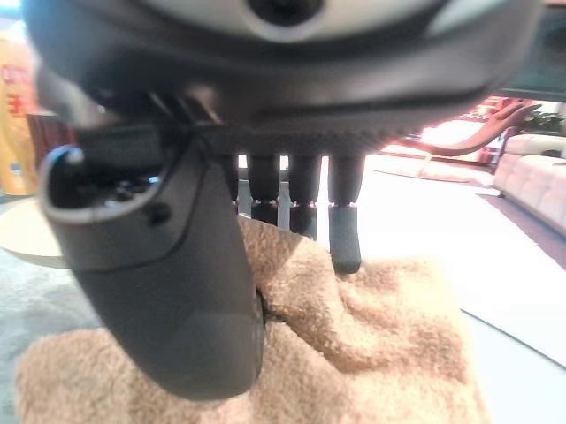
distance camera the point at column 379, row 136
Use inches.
2.7 inches

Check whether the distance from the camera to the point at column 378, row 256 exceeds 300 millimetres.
no

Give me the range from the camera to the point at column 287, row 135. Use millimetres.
67 millimetres

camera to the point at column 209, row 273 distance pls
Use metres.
0.065 metres

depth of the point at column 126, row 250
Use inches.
2.1 inches

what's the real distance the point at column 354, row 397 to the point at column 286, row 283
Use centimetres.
4.4 centimetres

